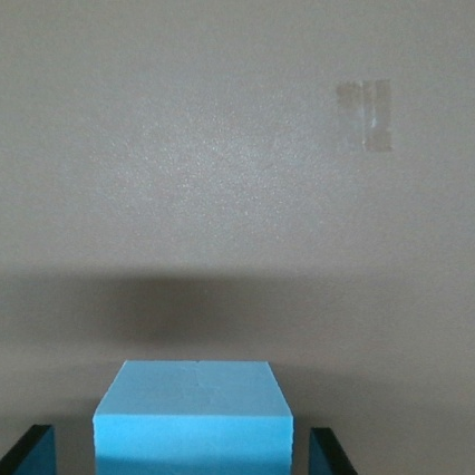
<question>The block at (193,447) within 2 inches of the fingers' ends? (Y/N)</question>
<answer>Y.</answer>
